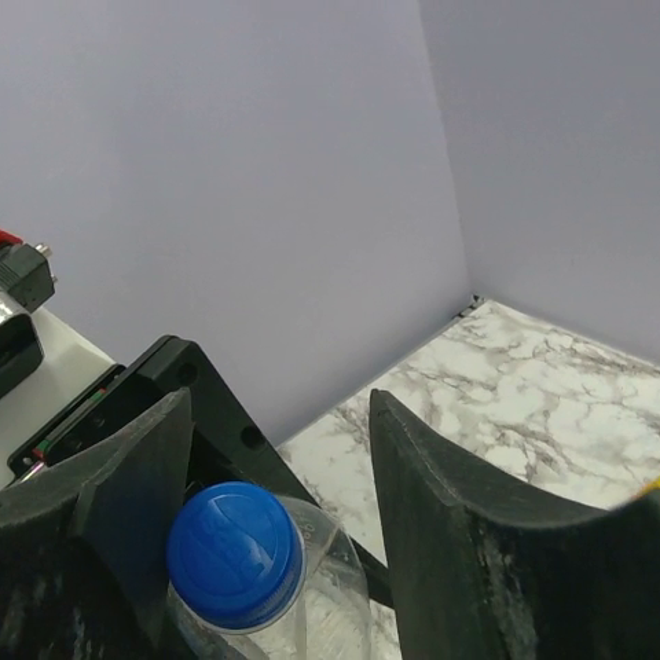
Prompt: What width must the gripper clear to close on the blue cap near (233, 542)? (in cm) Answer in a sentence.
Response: In reality, the blue cap near (233, 542) is 3 cm wide.

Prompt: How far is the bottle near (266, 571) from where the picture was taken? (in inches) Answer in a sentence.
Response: The distance from the camera to the bottle near (266, 571) is 4 in.

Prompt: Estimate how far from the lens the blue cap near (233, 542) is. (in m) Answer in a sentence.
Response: Looking through the camera, the blue cap near (233, 542) is about 0.11 m away.

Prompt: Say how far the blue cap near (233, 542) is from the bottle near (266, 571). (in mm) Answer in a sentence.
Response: The blue cap near (233, 542) and the bottle near (266, 571) are 9 mm apart.

